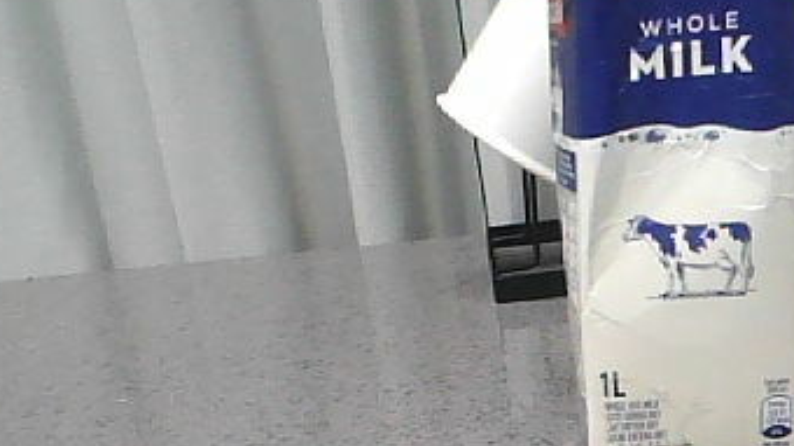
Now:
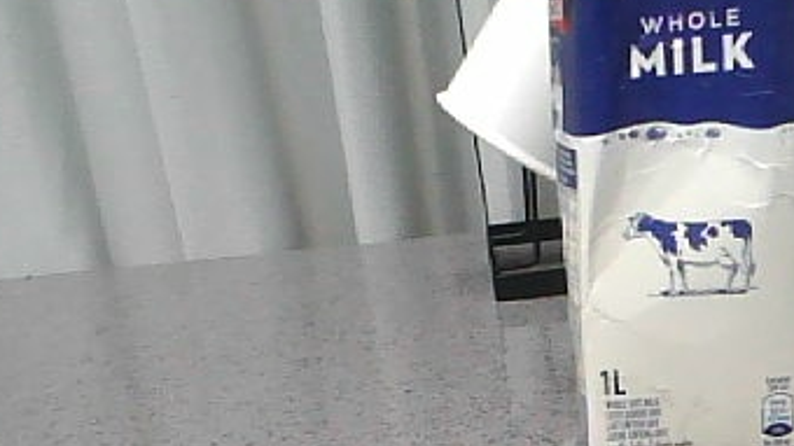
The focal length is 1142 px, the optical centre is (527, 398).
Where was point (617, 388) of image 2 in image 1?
[617, 390]
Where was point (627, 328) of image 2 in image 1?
[626, 330]
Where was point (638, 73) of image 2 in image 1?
[637, 76]
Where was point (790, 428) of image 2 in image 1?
[789, 430]
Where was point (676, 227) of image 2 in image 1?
[675, 230]
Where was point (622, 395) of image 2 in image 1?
[621, 397]
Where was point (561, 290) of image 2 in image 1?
[561, 292]
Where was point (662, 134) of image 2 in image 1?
[661, 136]
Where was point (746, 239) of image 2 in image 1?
[744, 241]
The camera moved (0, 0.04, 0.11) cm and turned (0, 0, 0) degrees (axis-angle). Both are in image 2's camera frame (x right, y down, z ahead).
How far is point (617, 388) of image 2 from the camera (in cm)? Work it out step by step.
Match in image 1: (617, 390)
Lens distortion: small
Corrected for the turn = (617, 390) rotated by (0, 0, 0) degrees = (617, 390)
Disparity in y = 390 - 388 = 2 px, too small to triangulate
Depth by eye: about 36.3 cm
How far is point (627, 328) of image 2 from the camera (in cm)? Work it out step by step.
Match in image 1: (626, 330)
Lens distortion: small
Corrected for the turn = (626, 330) rotated by (0, 0, 0) degrees = (626, 330)
Disparity in y = 330 - 328 = 2 px, too small to triangulate
Depth by eye: about 35.6 cm
